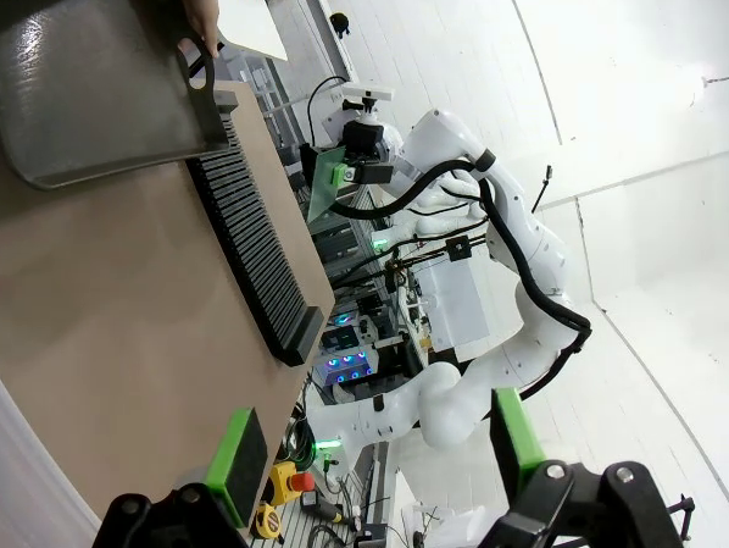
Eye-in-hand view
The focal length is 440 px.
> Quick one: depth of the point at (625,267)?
The camera is 4.33 metres from the point at (625,267).
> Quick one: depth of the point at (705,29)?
The camera is 3.02 metres from the point at (705,29).
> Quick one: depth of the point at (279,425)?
The camera is 0.66 metres from the point at (279,425).
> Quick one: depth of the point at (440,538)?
The camera is 1.17 metres from the point at (440,538).
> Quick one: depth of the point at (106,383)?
The camera is 0.36 metres from the point at (106,383).
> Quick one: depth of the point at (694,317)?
The camera is 3.50 metres from the point at (694,317).
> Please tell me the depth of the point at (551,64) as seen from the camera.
I'd estimate 3.56 metres.
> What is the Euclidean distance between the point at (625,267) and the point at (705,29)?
About 2.82 metres.
